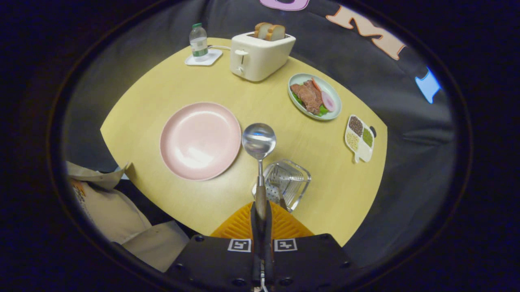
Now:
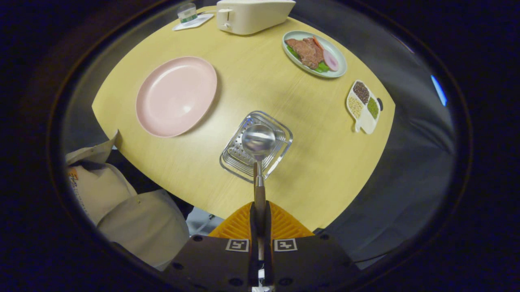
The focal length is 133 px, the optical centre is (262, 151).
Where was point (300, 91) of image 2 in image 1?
[307, 136]
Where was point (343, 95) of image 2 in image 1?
[341, 133]
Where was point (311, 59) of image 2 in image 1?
[313, 105]
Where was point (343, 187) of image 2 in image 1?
[353, 212]
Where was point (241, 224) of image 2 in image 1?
on the gripper
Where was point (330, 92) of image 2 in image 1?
[330, 133]
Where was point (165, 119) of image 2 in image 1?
[190, 162]
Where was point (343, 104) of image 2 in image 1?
[342, 142]
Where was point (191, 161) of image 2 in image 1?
[216, 203]
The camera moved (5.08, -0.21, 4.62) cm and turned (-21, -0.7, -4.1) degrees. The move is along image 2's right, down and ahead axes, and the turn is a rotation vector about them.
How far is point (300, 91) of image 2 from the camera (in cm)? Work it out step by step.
Match in image 1: (307, 136)
Lens distortion: too large to triangulate
Estimated depth ≈ 27.9 cm
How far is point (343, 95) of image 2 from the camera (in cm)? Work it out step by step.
Match in image 1: (341, 133)
Lens distortion: too large to triangulate
Estimated depth ≈ 29.3 cm
